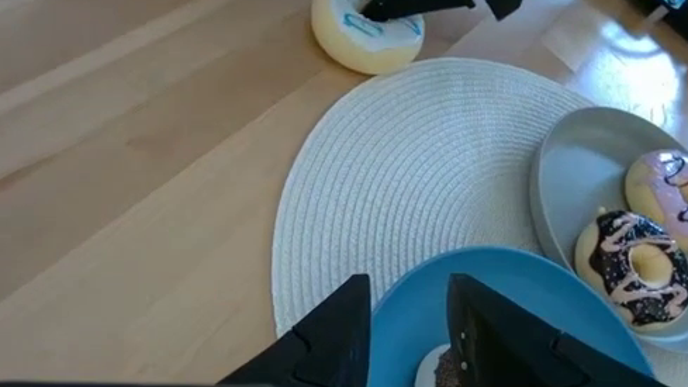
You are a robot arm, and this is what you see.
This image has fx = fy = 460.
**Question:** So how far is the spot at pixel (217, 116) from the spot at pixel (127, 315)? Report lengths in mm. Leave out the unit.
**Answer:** 125

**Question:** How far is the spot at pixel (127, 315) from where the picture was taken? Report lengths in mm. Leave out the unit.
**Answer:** 207

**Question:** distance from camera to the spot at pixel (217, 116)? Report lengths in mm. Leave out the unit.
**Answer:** 275

